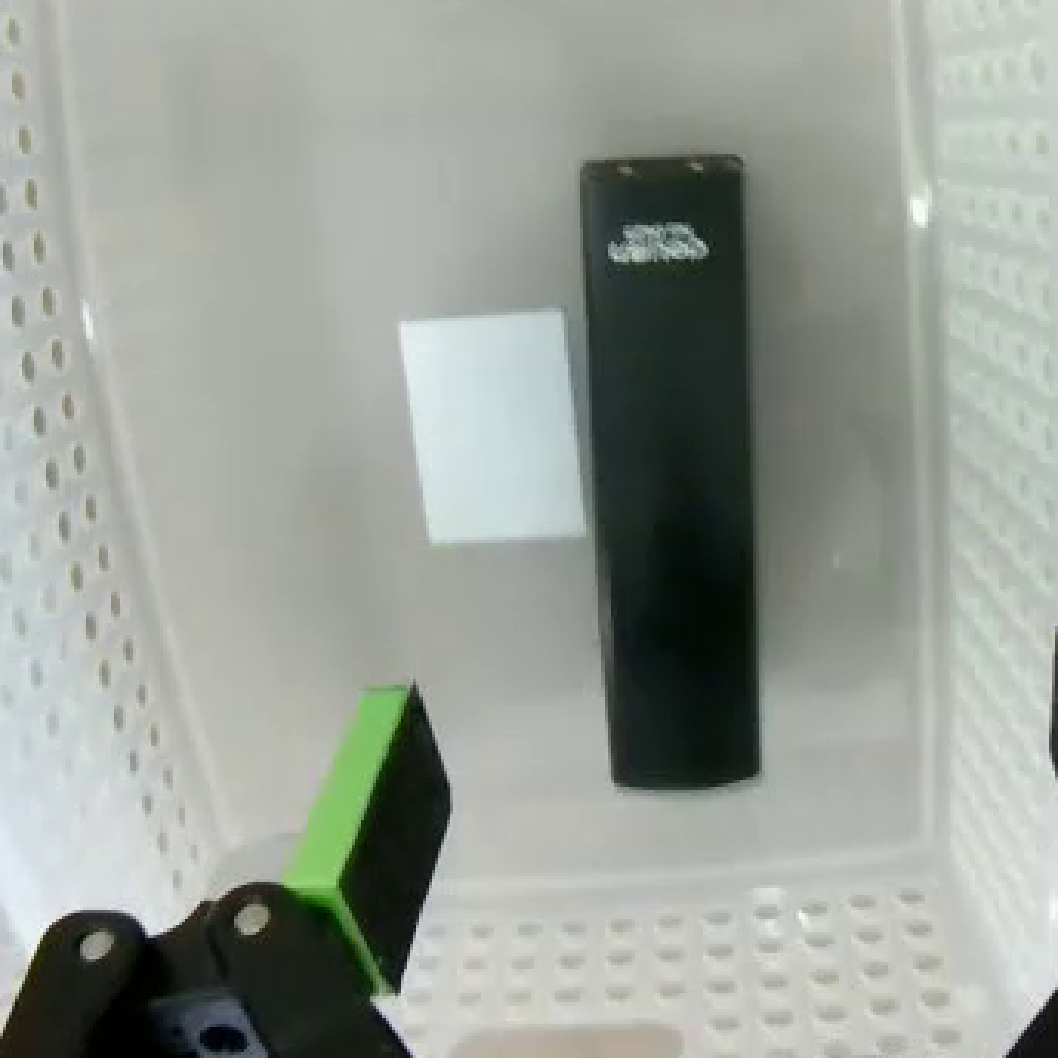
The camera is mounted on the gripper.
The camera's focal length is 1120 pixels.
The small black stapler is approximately three centimetres in width.
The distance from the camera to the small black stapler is nineteen centimetres.
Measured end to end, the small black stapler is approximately eleven centimetres.
